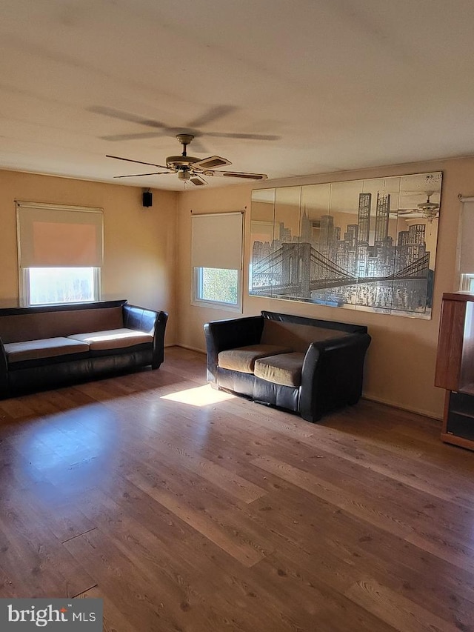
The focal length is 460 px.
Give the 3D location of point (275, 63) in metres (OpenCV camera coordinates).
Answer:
(0.17, -1.15, 2.10)

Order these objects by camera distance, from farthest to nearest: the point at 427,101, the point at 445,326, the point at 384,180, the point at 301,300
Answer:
the point at 301,300 → the point at 384,180 → the point at 445,326 → the point at 427,101

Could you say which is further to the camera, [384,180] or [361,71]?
[384,180]

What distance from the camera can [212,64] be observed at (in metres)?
2.12

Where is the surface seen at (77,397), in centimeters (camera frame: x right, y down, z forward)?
(-162, 83, 466)

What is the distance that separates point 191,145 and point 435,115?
1.87 m

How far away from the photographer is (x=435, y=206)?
415cm

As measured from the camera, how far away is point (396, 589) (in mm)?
2125

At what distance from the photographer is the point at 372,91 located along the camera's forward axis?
2.42 metres

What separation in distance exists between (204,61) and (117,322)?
4.41m

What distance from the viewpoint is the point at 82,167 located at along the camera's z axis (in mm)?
4961

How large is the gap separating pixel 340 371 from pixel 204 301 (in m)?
2.94

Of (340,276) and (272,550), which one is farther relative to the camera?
(340,276)

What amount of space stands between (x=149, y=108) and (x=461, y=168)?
2.75 metres

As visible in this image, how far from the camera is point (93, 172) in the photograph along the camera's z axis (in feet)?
17.4

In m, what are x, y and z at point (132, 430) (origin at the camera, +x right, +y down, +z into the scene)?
(-0.88, 0.96, 3.88)

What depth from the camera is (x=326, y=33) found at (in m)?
1.80

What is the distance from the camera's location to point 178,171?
141 inches

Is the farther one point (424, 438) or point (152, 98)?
point (424, 438)

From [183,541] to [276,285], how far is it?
361 cm

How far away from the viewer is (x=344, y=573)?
2.22 m

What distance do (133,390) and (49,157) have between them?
249 cm

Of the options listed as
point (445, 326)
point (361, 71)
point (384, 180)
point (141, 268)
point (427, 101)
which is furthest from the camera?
point (141, 268)
